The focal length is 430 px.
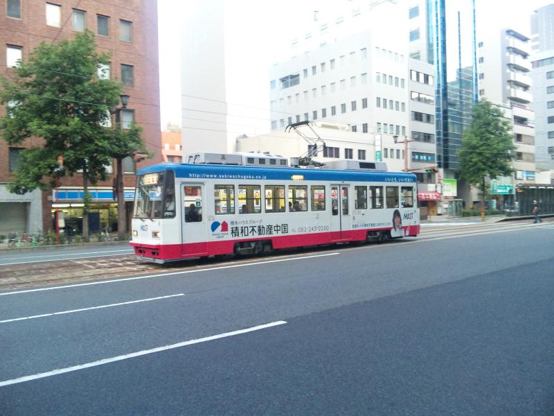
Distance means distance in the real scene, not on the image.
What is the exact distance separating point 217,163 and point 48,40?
2301cm

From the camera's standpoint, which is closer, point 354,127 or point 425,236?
point 425,236

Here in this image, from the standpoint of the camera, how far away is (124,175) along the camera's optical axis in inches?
1254

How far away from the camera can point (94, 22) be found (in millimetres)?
31219

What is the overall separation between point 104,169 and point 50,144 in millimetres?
3098

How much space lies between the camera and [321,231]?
1573 centimetres

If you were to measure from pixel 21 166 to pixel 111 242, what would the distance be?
601 centimetres

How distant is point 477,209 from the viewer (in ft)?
208

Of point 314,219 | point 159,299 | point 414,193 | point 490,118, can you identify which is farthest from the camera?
point 490,118

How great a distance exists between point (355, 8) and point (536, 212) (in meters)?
41.2

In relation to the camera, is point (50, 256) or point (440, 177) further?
point (440, 177)

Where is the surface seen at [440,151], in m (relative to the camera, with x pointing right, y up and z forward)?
(23.86, 8.26, 63.28)

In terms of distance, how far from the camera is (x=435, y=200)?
58812 millimetres

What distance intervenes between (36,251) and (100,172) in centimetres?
543

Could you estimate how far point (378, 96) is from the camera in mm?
54781

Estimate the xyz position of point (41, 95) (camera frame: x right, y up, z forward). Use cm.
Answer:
(-1192, 570, 2192)

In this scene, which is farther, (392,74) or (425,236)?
(392,74)

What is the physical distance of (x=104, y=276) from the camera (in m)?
10.8

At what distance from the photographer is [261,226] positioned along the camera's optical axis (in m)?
13.9

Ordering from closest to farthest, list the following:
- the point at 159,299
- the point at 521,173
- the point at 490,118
the point at 159,299, the point at 490,118, the point at 521,173

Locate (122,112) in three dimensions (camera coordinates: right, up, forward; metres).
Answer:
(-11.32, 6.96, 31.62)

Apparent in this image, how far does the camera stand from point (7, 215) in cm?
2862

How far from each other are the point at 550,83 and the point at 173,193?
3463 inches
